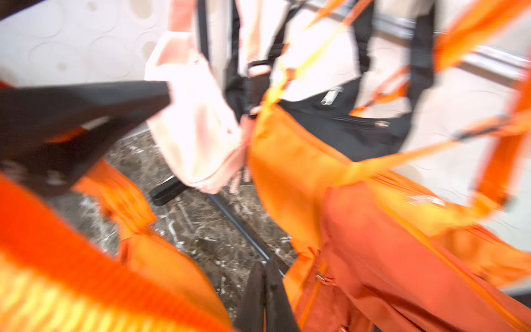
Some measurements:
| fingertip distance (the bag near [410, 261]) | 8.6 inches |
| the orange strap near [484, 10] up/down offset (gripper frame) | Up by 5.0 inches |
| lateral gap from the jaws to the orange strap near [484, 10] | Right by 7.3 inches |
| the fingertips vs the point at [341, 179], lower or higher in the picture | Lower |
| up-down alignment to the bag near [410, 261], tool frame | Down by 4.1 inches |
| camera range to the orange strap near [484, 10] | 6.2 inches |
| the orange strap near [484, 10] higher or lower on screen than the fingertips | Higher |
